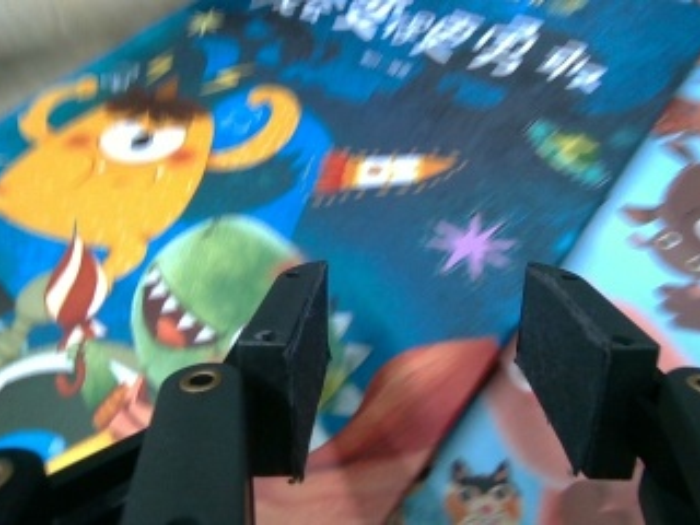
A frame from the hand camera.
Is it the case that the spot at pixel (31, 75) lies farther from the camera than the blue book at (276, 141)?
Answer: Yes
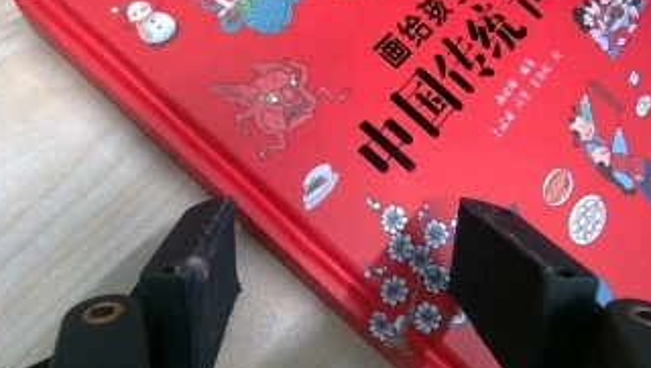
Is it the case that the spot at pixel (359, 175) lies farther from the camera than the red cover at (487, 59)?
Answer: No
